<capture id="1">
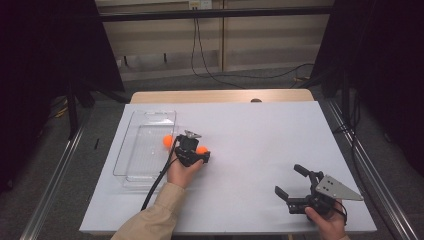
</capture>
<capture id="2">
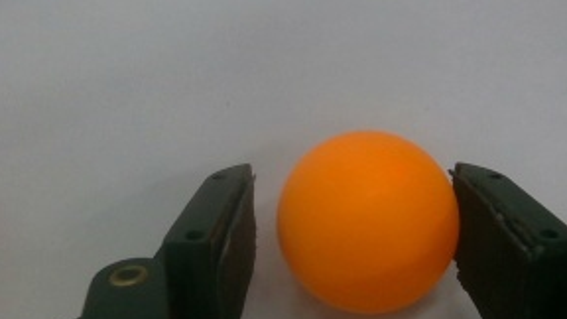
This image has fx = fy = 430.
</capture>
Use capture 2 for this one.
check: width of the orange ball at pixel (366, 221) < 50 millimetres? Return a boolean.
True

